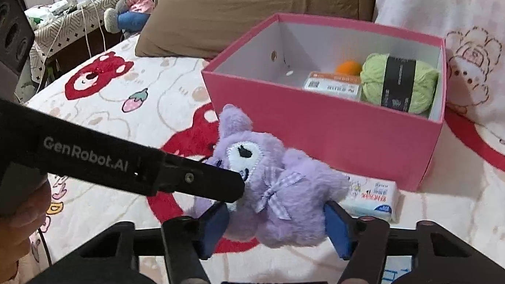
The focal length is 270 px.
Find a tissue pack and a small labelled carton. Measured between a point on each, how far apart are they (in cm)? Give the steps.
Tissue pack: at (373, 195), depth ~ 26.6 cm
Small labelled carton: at (331, 83), depth ~ 38.4 cm
Offset in the image plane ~ 14.2 cm
Depth offset = 38.4 - 26.6 = 11.8 cm
Straight-line distance = sqrt(offset in the image plane**2 + depth offset**2) = sqrt(14.2**2 + 11.8**2) = 18.5 cm
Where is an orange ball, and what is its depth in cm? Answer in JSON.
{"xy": [348, 68], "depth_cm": 41.0}
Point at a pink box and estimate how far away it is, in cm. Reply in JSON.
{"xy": [329, 137], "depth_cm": 28.5}
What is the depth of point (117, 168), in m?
0.082
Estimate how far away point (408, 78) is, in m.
0.324
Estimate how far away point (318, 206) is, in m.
0.127
